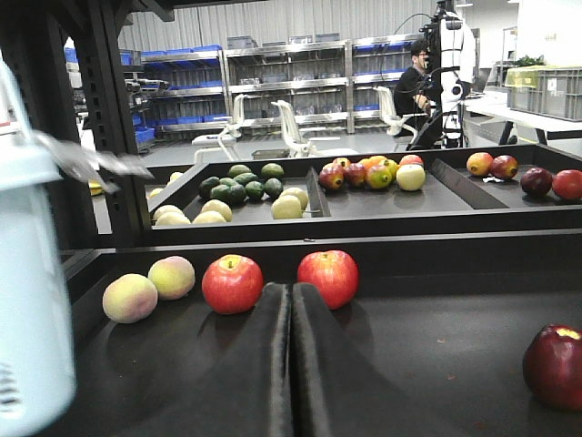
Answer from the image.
Please work out how wide the red apple located at 233,278 is. I need it in cm. Roughly is fine. Leave out the unit.

10

